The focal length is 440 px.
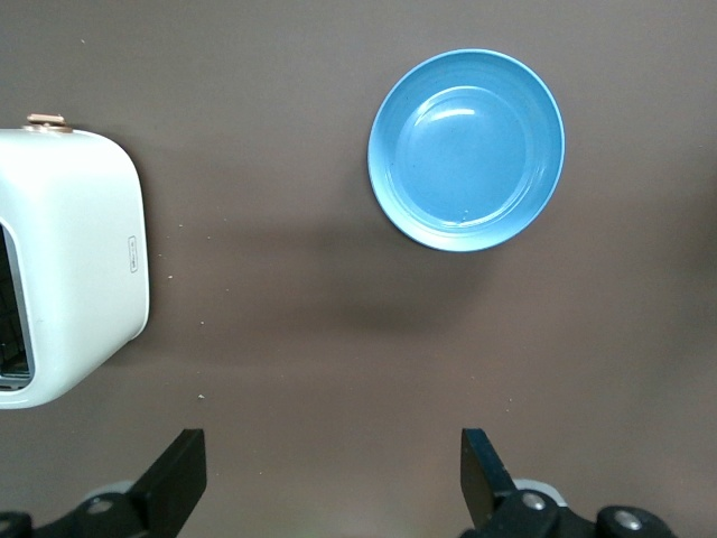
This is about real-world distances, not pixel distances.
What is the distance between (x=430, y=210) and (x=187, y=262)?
0.28 meters

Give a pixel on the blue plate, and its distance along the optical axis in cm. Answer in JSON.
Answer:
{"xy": [466, 148], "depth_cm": 45.2}

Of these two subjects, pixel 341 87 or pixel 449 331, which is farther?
pixel 449 331

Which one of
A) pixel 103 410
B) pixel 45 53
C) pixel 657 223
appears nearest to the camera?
pixel 45 53

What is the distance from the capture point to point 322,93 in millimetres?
440

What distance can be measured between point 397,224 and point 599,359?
0.31 m

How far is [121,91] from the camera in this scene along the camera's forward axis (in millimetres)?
437

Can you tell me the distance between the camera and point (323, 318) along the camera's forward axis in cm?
51.3

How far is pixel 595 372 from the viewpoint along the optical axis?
540mm

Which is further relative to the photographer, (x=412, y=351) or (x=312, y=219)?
(x=412, y=351)

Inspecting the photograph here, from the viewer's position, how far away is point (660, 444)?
573mm

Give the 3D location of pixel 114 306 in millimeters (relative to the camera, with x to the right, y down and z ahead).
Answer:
(-239, 32, 416)

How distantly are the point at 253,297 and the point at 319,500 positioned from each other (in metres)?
0.30

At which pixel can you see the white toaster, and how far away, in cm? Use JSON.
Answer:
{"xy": [78, 269], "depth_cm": 35.7}

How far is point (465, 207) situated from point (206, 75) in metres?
0.30

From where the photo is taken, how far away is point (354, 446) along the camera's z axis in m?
0.57

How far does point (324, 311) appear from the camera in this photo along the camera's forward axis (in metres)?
0.51

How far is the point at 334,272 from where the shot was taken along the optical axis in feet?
1.63

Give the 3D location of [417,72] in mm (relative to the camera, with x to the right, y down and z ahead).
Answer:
(53, -195, 418)
